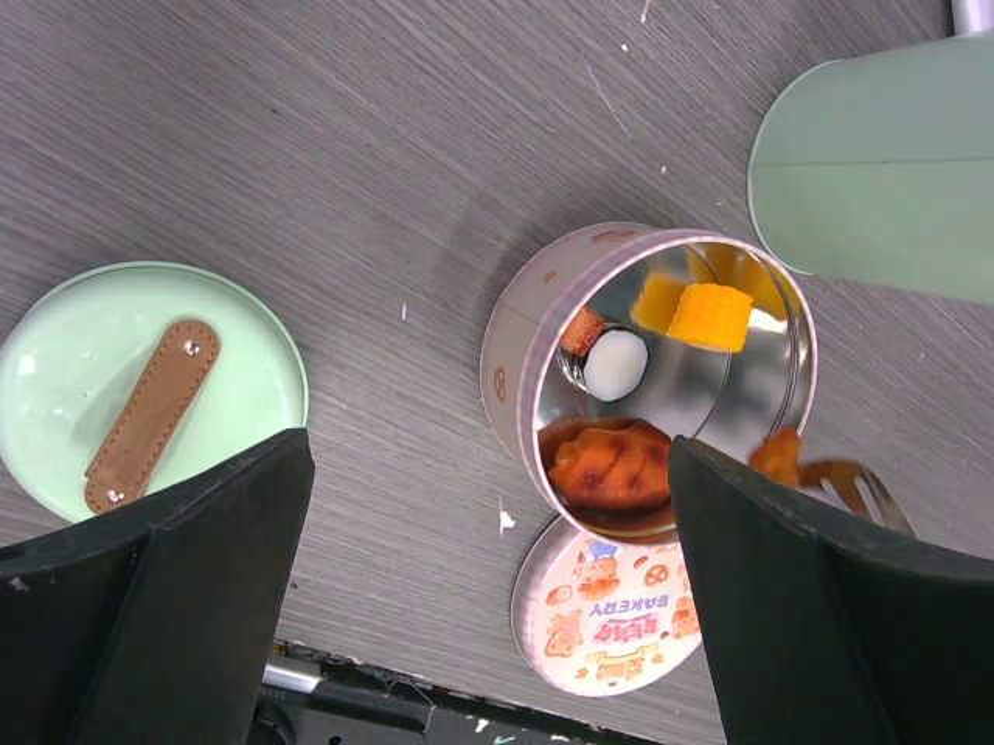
**If this photo were rotated 90 degrees clockwise, would the mint-green lid located at <73, 357> be above or below the printed lid located at <601, 612>?**
above

**With x increasing rightward in the image, would sorting the list [the printed lid located at <601, 612>, the mint-green lid located at <73, 357>] by descending x leave it unchanged?**
yes

**If you index the photo as a matrix with rows counted from the top, does the mint-green lid located at <73, 357> sit in a later row than the printed lid located at <601, 612>?**
no

**To touch the printed lid located at <601, 612>, would the camera have to travel farther than the mint-green lid located at <73, 357> is from it?**
yes

